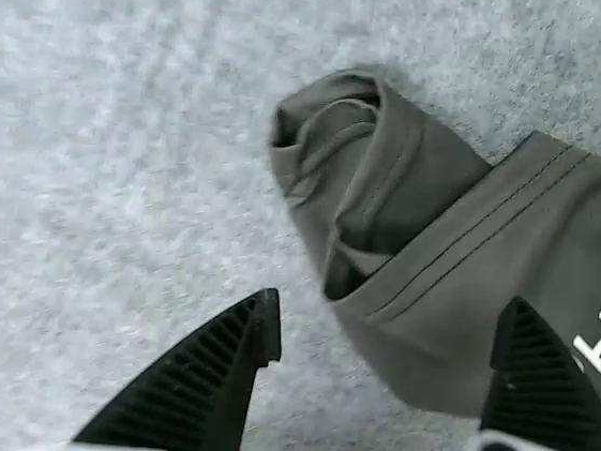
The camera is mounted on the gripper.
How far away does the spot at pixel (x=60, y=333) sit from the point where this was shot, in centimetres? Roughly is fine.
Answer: 22
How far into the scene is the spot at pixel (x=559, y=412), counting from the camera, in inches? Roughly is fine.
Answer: 3
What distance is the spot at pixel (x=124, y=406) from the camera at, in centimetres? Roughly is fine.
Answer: 9
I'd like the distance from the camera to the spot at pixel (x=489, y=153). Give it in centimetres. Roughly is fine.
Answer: 17
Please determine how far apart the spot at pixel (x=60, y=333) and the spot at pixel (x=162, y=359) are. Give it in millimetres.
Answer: 145
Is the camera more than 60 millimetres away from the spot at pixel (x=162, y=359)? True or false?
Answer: true
